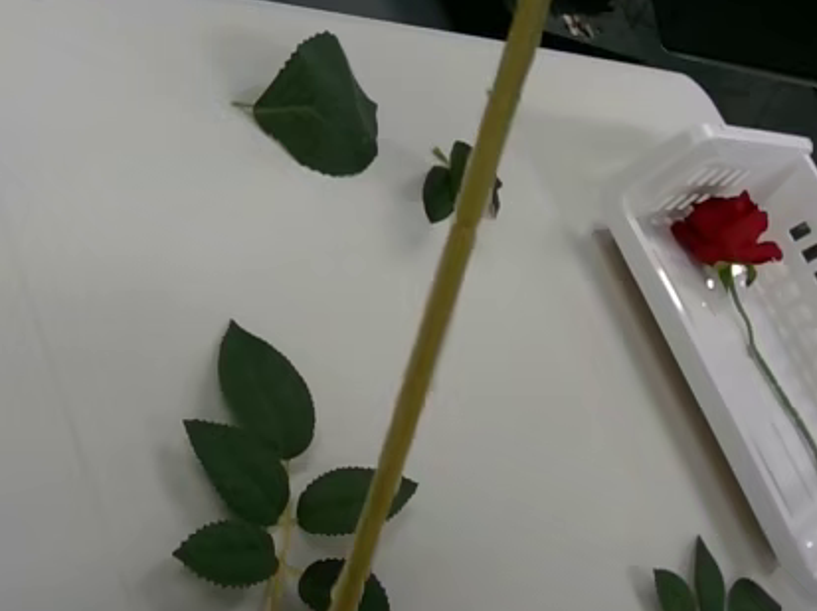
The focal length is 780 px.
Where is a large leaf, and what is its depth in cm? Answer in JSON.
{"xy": [315, 107], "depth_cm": 47.7}
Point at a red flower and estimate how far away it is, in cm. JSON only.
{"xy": [713, 230], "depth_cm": 71.4}
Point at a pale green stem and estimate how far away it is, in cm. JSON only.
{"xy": [726, 273], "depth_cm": 75.0}
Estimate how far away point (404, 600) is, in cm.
37.7
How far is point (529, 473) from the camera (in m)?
0.474
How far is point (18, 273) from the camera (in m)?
0.332
